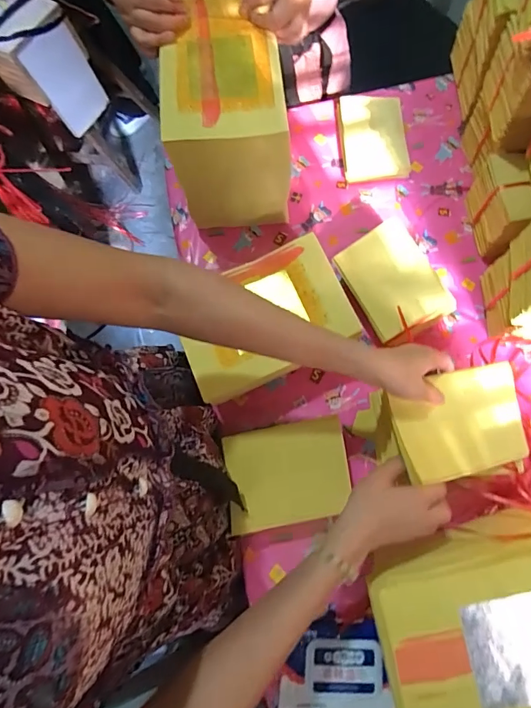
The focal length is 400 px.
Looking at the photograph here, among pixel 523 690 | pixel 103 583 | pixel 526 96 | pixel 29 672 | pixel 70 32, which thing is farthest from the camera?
pixel 70 32

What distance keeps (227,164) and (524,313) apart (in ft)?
1.476

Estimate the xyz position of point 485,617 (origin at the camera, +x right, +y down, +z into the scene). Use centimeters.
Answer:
(23.0, 26.4, 42.2)

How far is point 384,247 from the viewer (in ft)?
1.887

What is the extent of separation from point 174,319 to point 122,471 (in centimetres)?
13.2

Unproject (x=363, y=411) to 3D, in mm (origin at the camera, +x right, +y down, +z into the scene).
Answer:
(160, 84, 632)

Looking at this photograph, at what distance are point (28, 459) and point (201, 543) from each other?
0.960 feet

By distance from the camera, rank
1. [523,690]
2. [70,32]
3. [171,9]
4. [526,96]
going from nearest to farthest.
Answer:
[523,690], [526,96], [171,9], [70,32]

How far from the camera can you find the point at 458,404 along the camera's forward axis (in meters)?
0.481

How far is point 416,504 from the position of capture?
0.425 meters

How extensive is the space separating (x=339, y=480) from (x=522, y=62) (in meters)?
0.593

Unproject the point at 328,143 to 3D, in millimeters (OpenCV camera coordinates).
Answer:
(125, -409, 719)

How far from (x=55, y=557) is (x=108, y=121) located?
177.7 centimetres

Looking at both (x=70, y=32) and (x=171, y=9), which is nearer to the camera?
(x=171, y=9)

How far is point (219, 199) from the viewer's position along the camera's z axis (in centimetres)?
64.6

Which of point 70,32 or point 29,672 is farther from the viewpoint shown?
point 70,32

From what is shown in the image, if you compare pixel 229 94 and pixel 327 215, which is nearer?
pixel 229 94

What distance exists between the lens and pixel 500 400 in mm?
478

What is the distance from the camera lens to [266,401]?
2.159ft

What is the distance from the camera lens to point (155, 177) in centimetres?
160.2

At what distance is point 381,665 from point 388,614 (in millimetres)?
170

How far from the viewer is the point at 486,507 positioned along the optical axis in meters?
0.584

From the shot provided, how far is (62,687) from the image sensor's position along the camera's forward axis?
0.231 metres
